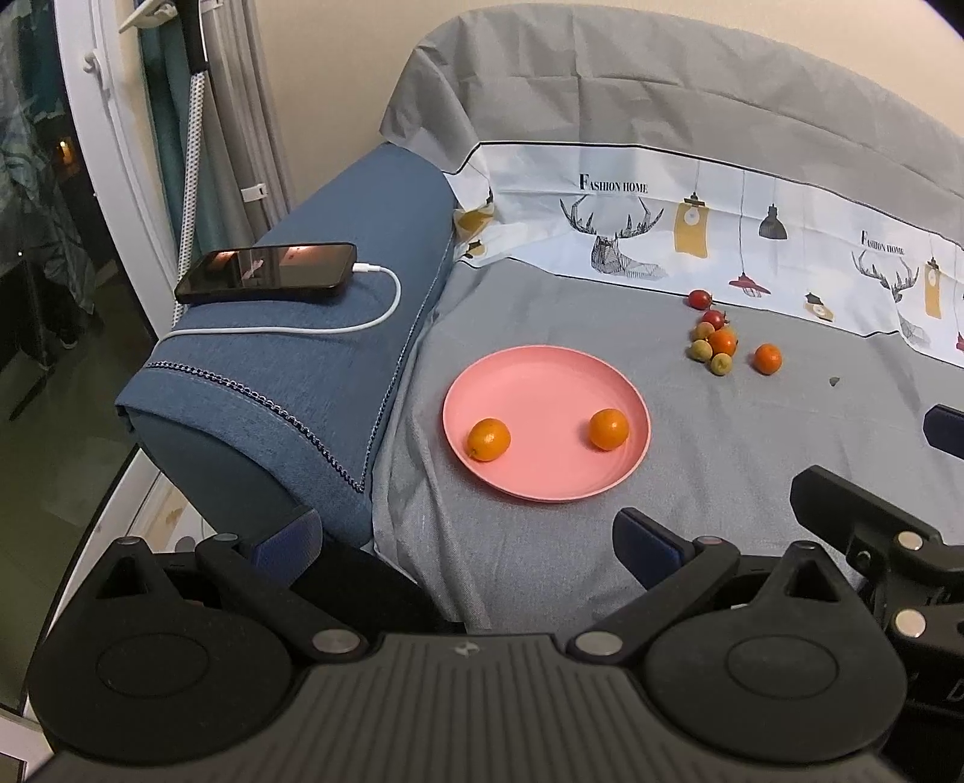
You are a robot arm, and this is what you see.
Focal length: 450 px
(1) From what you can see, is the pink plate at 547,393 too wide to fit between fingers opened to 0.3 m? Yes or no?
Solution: No
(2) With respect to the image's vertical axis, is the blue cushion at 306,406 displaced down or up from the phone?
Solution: Down
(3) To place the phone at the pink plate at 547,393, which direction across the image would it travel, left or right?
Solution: Right
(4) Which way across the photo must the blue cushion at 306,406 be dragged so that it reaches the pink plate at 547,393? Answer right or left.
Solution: Right
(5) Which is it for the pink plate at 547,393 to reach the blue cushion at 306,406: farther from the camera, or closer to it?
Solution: Closer
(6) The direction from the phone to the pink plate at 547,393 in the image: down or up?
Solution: Down
